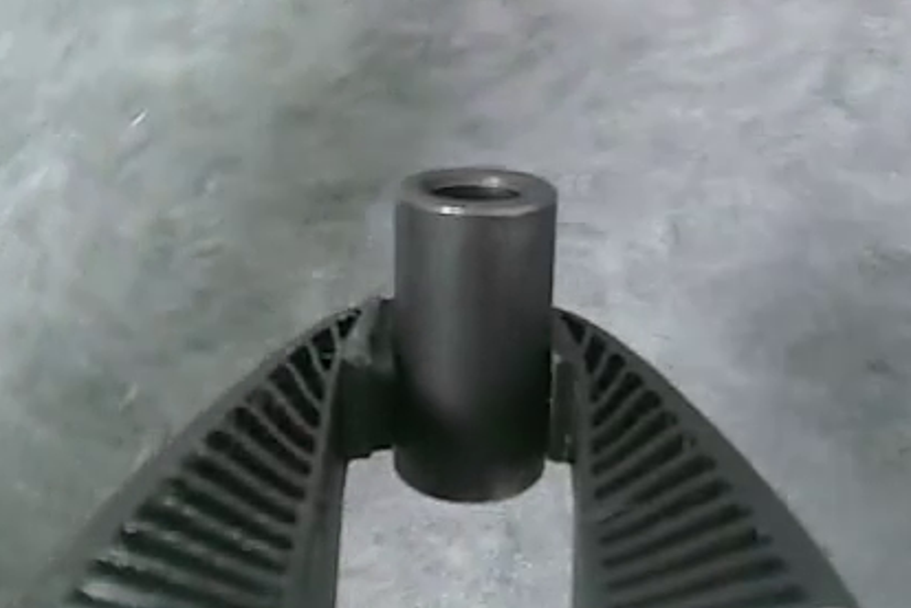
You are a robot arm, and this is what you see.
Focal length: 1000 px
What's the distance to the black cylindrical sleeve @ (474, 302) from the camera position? 11.9cm.
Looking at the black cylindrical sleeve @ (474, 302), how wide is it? 2.0cm.
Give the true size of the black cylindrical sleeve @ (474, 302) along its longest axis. 4.2cm.
